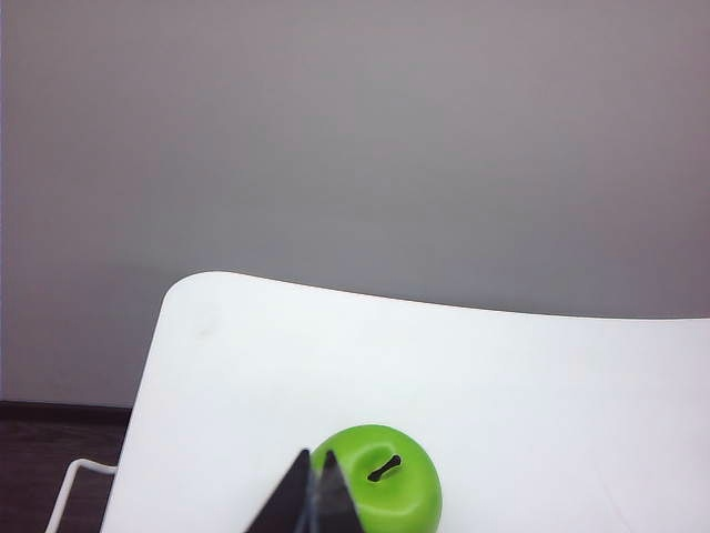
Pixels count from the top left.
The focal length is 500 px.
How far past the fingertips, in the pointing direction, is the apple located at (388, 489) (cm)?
11 centimetres

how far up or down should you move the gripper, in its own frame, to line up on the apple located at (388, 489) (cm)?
Down by 14 centimetres

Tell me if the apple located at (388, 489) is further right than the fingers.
Yes

